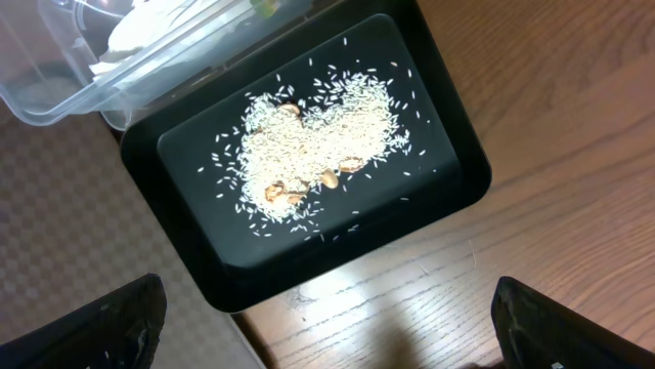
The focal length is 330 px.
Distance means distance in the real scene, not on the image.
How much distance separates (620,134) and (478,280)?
0.593ft

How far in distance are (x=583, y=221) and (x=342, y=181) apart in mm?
229

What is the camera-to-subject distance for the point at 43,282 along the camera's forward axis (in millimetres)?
348

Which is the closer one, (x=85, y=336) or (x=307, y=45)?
(x=85, y=336)

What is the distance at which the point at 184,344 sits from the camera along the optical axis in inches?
13.85

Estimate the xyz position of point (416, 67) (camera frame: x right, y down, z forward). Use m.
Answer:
(0.080, -0.101, 0.288)

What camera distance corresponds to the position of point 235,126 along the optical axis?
307mm

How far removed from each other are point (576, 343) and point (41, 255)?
44.6 cm

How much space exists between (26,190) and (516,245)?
0.487 metres

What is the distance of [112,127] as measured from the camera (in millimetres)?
315

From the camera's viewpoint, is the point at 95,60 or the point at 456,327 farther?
the point at 456,327

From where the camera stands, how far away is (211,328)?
13.64 inches

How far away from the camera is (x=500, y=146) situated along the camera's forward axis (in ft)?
0.981

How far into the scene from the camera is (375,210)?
314mm

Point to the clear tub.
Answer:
(61, 71)

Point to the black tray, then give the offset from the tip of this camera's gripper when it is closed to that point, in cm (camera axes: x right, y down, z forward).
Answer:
(194, 241), offset (-12.4, 2.1, 22.4)

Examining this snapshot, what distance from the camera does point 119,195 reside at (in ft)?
1.072

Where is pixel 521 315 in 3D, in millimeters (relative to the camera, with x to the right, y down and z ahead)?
(49, 33, 82)
